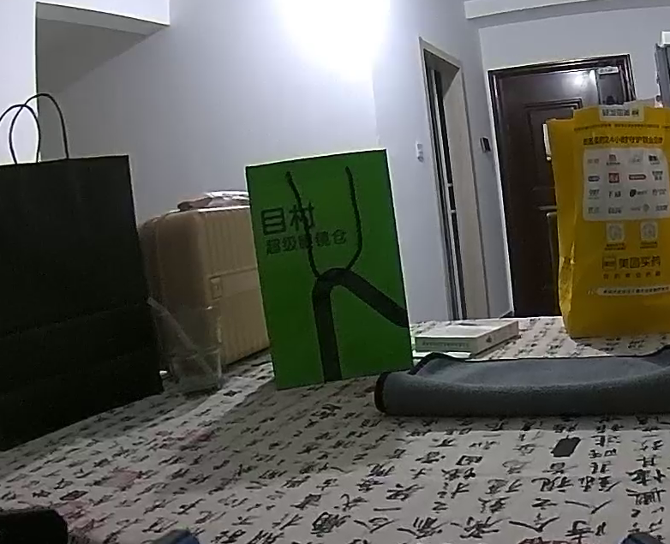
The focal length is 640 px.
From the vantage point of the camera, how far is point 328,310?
29.91 inches

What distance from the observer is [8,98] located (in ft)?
9.331

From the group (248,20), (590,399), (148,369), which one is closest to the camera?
(590,399)

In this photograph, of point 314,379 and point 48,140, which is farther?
point 48,140

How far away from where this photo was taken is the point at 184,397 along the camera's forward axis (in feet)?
2.577

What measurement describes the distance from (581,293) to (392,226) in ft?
0.887

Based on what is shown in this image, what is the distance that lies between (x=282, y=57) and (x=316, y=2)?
1.210 ft

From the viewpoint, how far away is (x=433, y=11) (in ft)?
13.960

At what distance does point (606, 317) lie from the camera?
0.796 meters

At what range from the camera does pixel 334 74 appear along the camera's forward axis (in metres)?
3.368

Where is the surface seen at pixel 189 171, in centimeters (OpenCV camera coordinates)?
(-89.5, -63.2, 384.1)

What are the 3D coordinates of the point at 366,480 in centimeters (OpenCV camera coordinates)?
(2.1, 14.9, 44.1)

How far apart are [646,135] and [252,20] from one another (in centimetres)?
325.9

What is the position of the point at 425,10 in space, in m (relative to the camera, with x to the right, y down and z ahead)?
(0.561, -1.811, 4.092)

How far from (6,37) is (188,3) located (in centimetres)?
131.3

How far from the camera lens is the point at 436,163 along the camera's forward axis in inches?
160.17

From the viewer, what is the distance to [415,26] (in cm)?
391.7

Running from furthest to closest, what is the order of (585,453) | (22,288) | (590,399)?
(22,288) > (590,399) > (585,453)

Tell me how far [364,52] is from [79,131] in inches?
86.80

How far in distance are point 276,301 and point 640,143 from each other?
0.499 m

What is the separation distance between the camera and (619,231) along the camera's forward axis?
0.761 m

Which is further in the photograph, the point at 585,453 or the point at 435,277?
the point at 435,277

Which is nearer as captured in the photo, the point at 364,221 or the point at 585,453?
the point at 585,453
